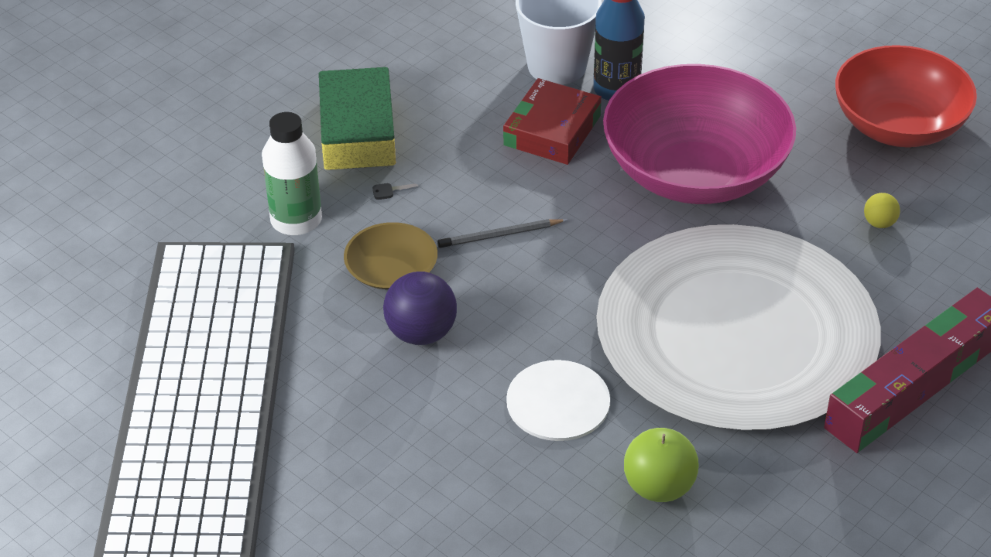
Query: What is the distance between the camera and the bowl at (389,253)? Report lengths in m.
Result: 1.78
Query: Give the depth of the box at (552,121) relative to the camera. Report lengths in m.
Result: 1.88
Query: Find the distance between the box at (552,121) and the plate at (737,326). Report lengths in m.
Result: 0.31
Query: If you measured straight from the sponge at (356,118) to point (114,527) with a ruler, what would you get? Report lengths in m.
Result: 0.52
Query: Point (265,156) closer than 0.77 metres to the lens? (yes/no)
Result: no
